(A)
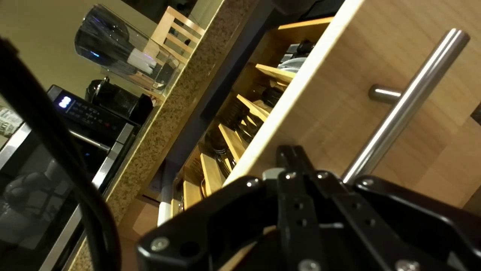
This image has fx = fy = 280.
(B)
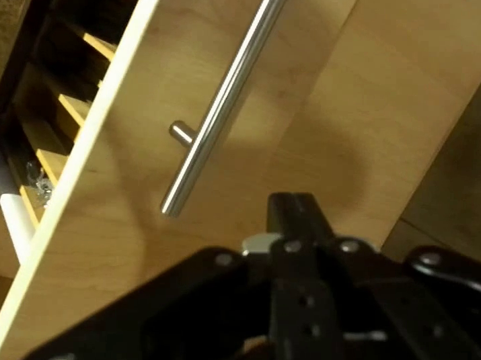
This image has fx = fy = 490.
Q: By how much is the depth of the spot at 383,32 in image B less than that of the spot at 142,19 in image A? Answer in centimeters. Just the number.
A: 347.3
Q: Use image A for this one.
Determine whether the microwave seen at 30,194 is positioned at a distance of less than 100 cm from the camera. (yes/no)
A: yes
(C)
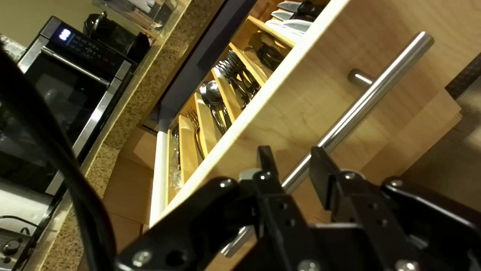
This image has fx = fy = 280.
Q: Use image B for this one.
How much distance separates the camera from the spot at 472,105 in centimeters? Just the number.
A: 99.1
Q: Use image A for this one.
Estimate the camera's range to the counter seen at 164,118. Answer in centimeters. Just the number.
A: 44.6
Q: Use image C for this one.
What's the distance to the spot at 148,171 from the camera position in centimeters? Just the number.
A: 63.1
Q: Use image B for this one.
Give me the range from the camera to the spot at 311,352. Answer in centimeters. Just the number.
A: 8.3
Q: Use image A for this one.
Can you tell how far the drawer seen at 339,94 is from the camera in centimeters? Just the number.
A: 16.9
